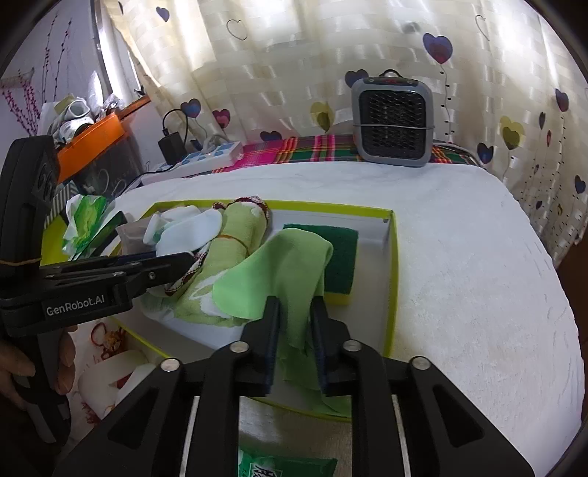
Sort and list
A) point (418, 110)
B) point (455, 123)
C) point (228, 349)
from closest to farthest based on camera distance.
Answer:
point (228, 349)
point (418, 110)
point (455, 123)

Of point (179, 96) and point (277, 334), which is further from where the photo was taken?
point (179, 96)

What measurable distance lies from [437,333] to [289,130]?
0.446 metres

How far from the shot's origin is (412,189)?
0.235 m

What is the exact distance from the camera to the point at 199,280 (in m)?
0.142

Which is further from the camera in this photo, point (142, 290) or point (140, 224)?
point (140, 224)

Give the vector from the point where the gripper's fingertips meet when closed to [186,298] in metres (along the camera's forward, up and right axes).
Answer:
(0.004, 0.002, -0.070)

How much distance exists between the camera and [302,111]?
0.396 m

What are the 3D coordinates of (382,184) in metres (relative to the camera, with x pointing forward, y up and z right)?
(0.254, 0.075, 0.109)

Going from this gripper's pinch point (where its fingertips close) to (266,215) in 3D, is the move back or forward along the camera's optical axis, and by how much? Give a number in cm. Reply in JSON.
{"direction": "forward", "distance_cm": 6.0}

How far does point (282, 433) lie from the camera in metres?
0.100

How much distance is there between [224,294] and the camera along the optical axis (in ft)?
0.426

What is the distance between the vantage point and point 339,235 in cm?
15.8

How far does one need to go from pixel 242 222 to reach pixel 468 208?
0.241m

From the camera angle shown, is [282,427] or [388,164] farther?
[388,164]

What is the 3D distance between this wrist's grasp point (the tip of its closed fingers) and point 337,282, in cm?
3.0

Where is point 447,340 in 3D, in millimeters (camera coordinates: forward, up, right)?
(117, -65, 106)

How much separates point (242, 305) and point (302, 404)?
0.071 metres

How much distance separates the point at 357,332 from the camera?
0.135 metres

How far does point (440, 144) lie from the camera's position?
0.346 meters

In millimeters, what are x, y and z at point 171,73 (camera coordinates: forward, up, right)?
(311, 354, -247)

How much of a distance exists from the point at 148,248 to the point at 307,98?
1.271 feet

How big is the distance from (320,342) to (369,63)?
42.6 centimetres

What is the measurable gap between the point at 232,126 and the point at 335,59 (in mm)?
270

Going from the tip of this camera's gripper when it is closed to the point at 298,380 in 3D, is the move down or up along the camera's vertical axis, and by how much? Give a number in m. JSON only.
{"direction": "down", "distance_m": 0.039}

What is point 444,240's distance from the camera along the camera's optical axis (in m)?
0.176

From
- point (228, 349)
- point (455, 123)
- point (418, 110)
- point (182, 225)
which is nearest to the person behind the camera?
point (228, 349)
